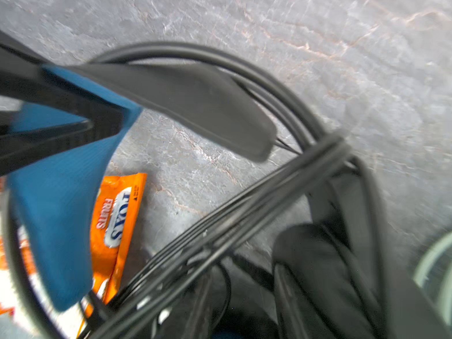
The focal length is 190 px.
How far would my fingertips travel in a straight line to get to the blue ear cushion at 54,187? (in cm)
10.7
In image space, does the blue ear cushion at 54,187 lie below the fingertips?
no
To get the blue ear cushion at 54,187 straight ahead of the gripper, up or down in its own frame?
up
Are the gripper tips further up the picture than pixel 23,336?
yes
